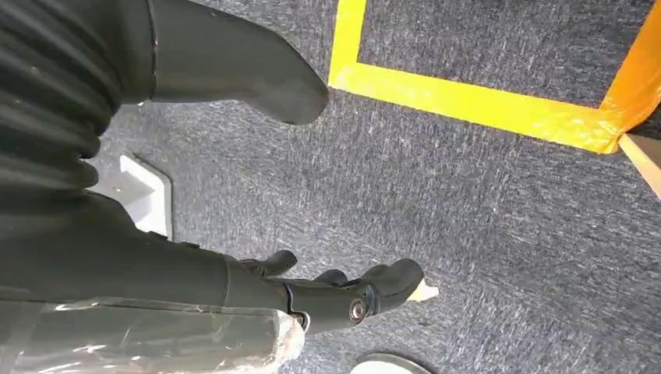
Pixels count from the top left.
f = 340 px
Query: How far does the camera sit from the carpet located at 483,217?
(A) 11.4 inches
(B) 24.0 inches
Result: (B) 24.0 inches
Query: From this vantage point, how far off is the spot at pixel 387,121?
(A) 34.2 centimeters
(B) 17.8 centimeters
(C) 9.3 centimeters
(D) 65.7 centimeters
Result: (D) 65.7 centimeters
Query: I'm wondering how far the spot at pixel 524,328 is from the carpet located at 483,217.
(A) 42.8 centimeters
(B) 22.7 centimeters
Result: (B) 22.7 centimeters
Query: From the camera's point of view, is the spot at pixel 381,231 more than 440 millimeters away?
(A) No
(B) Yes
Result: (B) Yes
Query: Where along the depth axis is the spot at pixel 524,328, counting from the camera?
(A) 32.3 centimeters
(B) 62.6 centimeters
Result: (B) 62.6 centimeters
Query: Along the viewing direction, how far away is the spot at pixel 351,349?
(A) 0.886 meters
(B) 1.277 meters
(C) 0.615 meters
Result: (A) 0.886 meters
